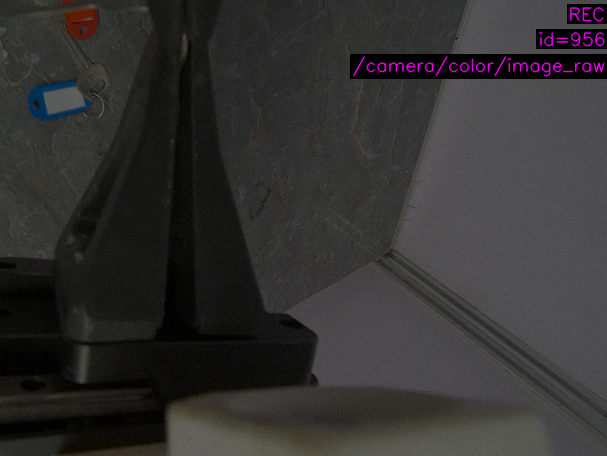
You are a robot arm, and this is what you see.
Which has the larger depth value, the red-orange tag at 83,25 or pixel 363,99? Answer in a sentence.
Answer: Of the red-orange tag at 83,25 and pixel 363,99, the camera is farther from pixel 363,99.
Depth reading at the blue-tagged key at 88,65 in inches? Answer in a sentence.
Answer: From the lens, the blue-tagged key at 88,65 is about 10.5 inches away.
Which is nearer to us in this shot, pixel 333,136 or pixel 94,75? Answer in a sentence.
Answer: Of pixel 94,75 and pixel 333,136, the one nearer the lens is pixel 94,75.
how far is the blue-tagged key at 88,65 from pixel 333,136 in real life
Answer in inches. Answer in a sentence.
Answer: The actual distance between pixel 333,136 and the blue-tagged key at 88,65 is close to 11.9 inches.
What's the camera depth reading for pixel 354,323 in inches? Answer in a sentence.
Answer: The scene depth at pixel 354,323 is 28.4 inches.
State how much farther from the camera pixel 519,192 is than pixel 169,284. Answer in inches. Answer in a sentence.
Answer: Subtracting the depth of pixel 169,284 from that of pixel 519,192 gives 21.0 inches.
